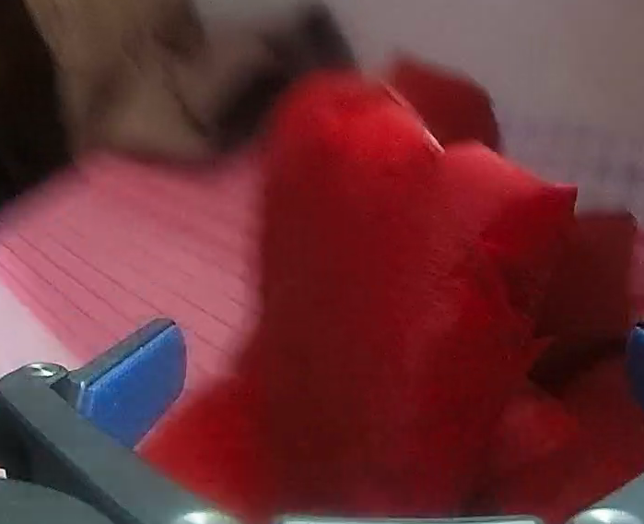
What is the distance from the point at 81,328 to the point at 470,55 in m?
0.401

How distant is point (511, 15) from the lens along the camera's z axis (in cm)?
49.0

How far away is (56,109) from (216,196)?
2.025ft

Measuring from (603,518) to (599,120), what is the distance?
476 mm

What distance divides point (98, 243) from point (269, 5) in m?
0.328

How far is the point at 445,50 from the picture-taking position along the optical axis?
0.572 meters

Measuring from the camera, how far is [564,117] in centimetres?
51.0

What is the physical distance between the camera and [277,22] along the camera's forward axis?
2.462 ft

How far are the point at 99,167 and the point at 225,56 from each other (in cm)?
21.8

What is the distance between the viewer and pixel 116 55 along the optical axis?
903 millimetres

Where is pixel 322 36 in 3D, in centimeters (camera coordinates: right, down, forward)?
(-0.2, -23.0, 68.2)

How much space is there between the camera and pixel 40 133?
1.131 meters

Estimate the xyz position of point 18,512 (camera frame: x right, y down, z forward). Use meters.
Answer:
(-0.030, 0.025, 0.060)

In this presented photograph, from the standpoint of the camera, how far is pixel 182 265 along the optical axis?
1.925 feet

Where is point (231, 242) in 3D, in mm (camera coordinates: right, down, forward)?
(-77, -16, 587)

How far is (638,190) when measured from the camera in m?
0.444

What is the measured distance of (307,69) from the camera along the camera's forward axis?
0.712m

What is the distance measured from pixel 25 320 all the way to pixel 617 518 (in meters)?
0.623
